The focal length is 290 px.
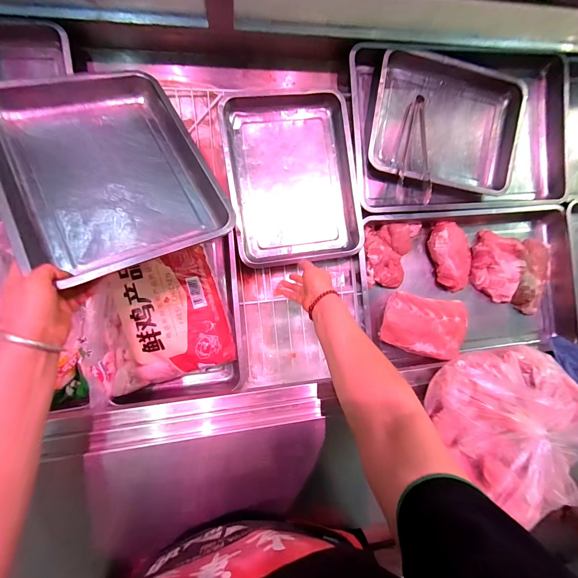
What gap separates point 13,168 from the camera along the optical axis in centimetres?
45.4

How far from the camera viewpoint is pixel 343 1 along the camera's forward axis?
0.598 m

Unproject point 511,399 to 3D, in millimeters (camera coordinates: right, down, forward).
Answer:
(312, 155, 413)

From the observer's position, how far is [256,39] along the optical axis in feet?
2.208

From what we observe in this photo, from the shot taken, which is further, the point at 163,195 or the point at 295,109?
the point at 295,109

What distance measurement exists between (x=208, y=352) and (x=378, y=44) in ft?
2.606

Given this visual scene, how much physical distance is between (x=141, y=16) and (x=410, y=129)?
628mm

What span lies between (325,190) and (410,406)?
1.768 feet

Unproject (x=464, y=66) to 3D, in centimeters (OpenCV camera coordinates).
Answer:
(42.6, -54.0, 71.6)

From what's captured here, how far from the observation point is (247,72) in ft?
2.330

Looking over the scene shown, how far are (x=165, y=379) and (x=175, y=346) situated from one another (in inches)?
3.33

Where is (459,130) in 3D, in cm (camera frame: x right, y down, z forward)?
(44.0, -41.0, 76.1)

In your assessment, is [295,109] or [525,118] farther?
[525,118]

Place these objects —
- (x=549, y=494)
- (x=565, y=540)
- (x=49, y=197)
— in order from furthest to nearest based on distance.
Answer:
(x=565, y=540) > (x=49, y=197) > (x=549, y=494)

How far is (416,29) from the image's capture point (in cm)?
66.5

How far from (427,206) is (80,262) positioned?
0.708m

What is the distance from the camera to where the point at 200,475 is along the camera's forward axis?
0.415 m

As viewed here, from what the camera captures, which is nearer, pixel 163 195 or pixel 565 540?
pixel 163 195

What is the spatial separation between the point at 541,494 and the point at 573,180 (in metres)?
0.852

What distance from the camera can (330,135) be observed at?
707 millimetres

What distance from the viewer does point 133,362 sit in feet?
1.899

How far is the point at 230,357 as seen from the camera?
63.1 centimetres

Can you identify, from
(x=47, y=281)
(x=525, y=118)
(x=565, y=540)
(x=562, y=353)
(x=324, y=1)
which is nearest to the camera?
(x=47, y=281)
